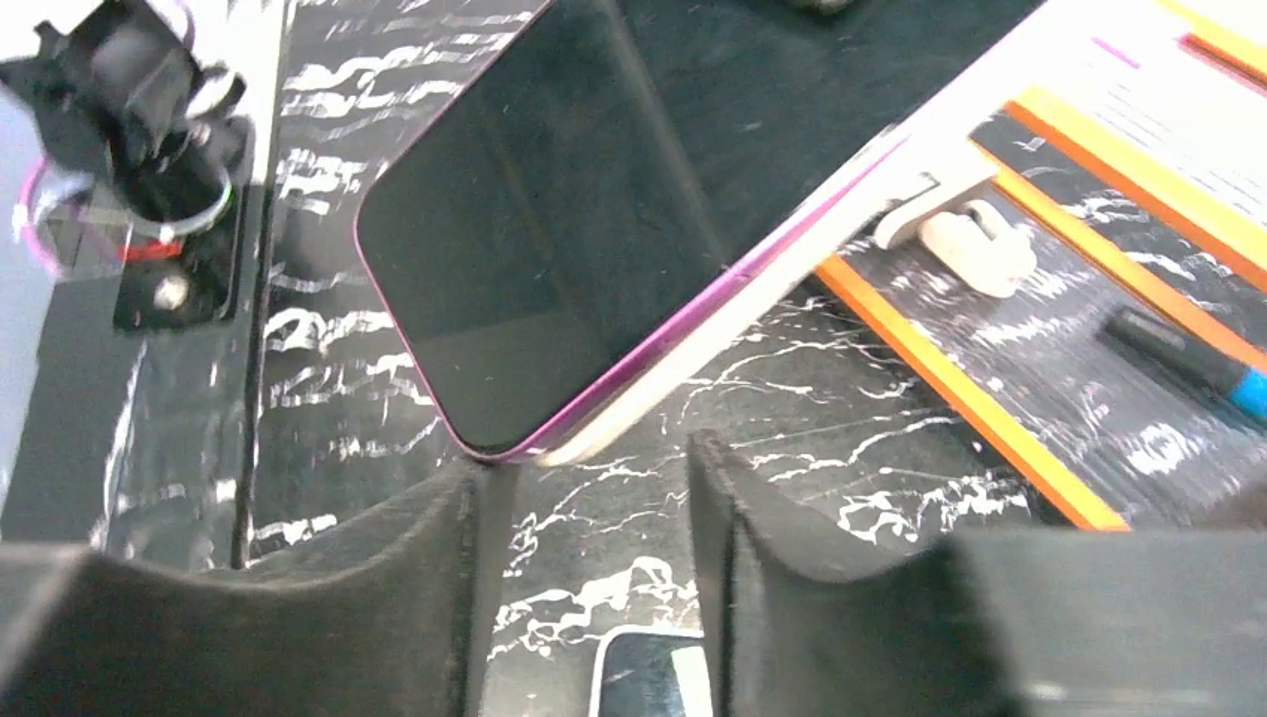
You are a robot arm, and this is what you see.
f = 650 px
The longest visible dimension of the white clip at (974,239) is 6.6 cm.
The real width of the white clip at (974,239) is roughly 4.5 cm.
In the depth comparison of the phone at (649,663) and the white clip at (974,239), the closer one is the phone.
